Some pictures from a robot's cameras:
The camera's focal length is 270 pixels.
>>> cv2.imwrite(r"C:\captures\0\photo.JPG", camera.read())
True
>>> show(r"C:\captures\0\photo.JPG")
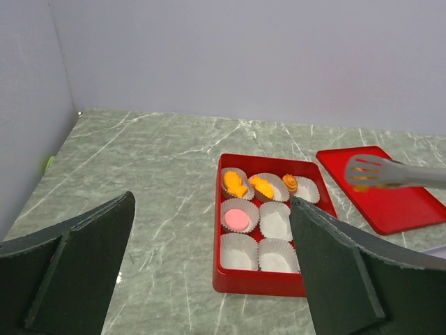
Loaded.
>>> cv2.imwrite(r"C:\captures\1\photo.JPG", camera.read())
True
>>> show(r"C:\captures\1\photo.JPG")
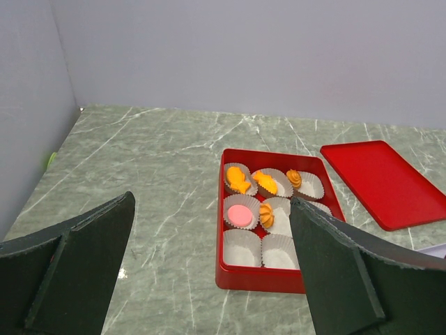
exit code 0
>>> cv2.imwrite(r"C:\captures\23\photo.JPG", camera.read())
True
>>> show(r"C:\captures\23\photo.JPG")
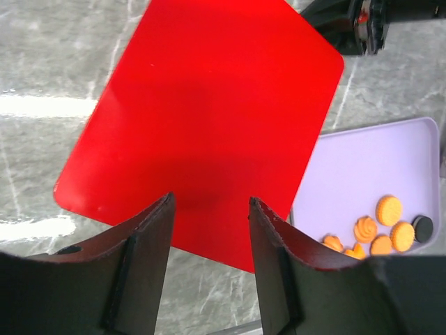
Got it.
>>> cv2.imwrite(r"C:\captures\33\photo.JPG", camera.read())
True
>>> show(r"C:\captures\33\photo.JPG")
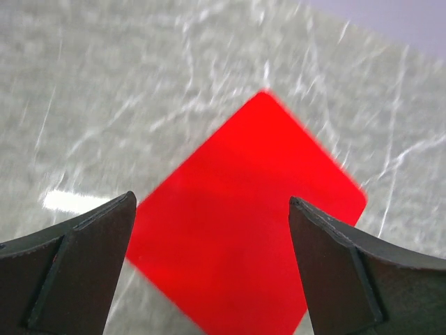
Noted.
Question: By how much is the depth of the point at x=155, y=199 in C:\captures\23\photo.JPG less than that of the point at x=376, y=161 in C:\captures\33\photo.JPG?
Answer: 23.8 centimeters

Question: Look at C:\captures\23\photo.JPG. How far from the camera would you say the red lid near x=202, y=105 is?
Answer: 22.8 centimeters

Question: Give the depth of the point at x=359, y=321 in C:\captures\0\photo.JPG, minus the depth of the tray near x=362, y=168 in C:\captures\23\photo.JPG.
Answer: -33.2 centimeters

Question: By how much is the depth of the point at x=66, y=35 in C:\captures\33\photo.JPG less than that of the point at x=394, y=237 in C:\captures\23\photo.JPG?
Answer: 7.7 centimeters

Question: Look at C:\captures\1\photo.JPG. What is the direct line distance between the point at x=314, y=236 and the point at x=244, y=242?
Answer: 34.1 centimeters

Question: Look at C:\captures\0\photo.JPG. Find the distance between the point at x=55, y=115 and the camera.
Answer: 60.4 centimeters

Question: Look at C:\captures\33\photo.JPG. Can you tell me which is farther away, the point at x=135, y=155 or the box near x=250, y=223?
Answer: The point at x=135, y=155

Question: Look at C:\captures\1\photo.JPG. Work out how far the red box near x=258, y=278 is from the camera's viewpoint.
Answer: 36.4 centimeters

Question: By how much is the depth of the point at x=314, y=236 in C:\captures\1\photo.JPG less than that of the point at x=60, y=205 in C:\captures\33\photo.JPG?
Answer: 19.0 centimeters

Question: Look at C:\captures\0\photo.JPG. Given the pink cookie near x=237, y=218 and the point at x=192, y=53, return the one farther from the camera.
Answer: The point at x=192, y=53

